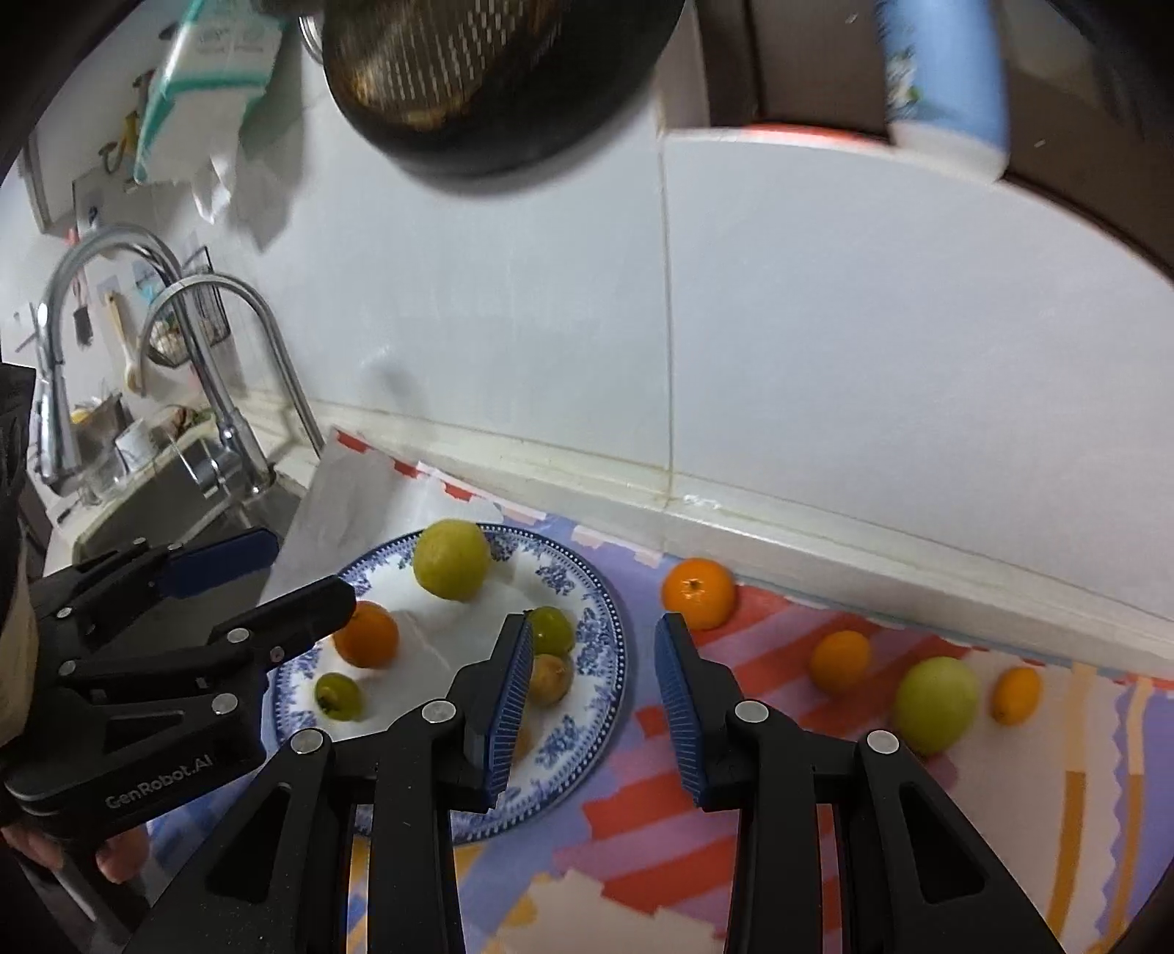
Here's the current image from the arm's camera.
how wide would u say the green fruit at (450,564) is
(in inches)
I'd say 1.8 inches.
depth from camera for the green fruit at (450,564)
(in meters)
The green fruit at (450,564) sits about 0.254 meters away.
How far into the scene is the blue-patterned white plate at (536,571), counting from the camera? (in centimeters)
The camera is 28.6 centimeters from the blue-patterned white plate at (536,571).
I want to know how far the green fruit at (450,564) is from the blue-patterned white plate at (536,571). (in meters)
Somewhere around 0.057 meters.
